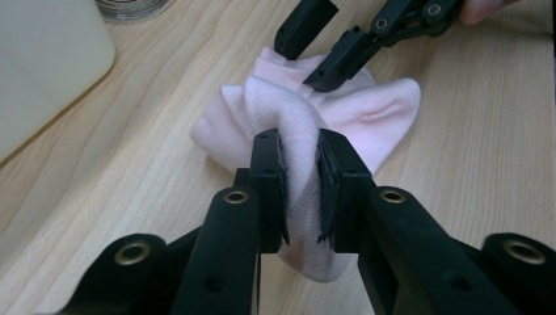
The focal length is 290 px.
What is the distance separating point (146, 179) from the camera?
5.70 inches

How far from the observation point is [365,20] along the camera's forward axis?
216 millimetres

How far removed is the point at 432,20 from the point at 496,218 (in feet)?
0.345

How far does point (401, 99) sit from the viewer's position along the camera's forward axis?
12.5 cm

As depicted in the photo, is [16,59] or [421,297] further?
[16,59]

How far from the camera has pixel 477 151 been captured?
165mm

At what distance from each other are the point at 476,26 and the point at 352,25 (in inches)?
3.92

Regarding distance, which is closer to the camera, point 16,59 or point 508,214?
point 16,59

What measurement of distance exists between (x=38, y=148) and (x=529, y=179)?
0.268 m

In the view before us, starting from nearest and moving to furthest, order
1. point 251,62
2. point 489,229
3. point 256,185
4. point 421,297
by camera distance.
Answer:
1. point 421,297
2. point 256,185
3. point 489,229
4. point 251,62

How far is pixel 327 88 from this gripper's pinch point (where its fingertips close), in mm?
68

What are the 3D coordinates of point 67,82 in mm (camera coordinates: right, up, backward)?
(-112, 40, -150)

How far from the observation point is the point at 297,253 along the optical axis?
86mm

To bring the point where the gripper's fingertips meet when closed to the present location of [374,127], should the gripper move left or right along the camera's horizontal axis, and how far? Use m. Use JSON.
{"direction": "right", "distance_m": 0.035}

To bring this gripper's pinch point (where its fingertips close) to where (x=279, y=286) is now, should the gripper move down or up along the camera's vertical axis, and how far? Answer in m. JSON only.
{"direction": "down", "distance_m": 0.055}

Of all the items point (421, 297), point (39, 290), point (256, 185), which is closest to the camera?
point (421, 297)

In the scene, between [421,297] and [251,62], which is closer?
[421,297]

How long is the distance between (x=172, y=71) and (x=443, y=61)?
18.5 cm

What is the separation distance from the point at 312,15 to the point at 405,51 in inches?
3.10

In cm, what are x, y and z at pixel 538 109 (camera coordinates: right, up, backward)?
(16.9, 3.1, -18.3)

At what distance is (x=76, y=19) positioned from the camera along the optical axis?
140 mm

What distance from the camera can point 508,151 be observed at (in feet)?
0.546

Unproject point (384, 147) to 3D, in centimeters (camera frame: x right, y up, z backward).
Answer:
(5.6, 0.5, -15.0)

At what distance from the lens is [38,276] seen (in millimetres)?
121

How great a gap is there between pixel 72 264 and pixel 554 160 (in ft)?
0.849

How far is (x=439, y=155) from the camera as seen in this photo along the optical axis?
0.533 feet

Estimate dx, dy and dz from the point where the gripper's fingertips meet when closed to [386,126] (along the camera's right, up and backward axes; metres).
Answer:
(0.041, 0.016, -0.022)
